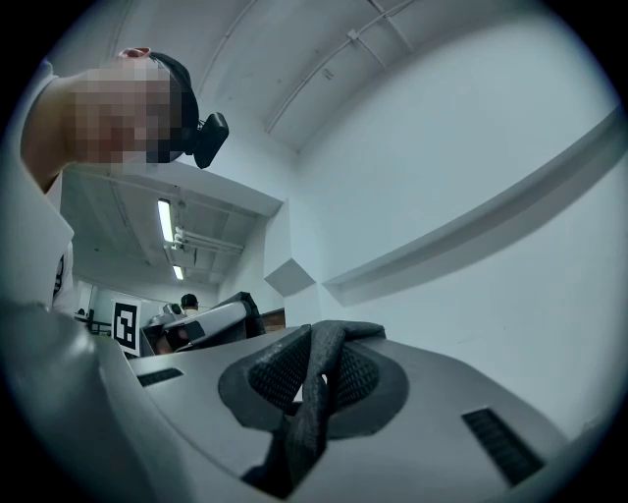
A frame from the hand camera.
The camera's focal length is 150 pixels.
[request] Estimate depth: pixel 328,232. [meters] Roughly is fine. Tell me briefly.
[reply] The estimated depth of pixel 328,232 from the camera is 1.00 meters.
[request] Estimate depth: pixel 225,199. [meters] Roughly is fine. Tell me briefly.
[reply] The estimated depth of pixel 225,199 from the camera is 1.06 meters.
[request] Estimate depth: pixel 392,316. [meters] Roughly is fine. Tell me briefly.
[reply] The estimated depth of pixel 392,316 from the camera is 0.70 meters.
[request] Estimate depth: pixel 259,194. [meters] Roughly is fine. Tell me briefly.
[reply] The estimated depth of pixel 259,194 from the camera is 1.08 meters.
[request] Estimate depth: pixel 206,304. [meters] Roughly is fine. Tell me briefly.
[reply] The estimated depth of pixel 206,304 from the camera is 4.97 meters.
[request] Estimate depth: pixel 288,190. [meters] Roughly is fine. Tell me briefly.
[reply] The estimated depth of pixel 288,190 from the camera is 1.32 meters.
